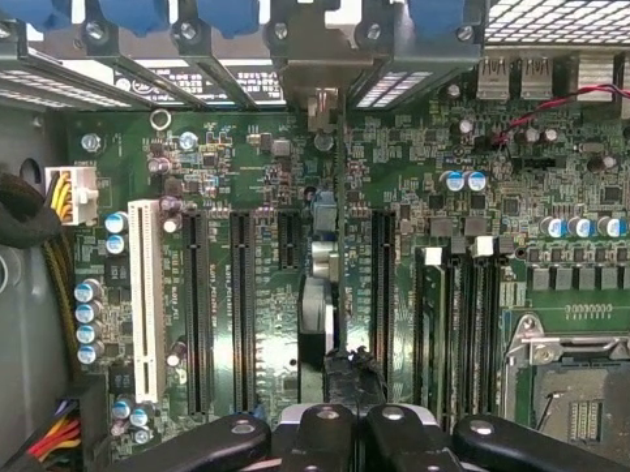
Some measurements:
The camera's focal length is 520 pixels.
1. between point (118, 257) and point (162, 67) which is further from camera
point (118, 257)
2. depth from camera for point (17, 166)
195 mm
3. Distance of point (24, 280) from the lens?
204 mm
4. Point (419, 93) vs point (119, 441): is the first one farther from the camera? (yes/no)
no
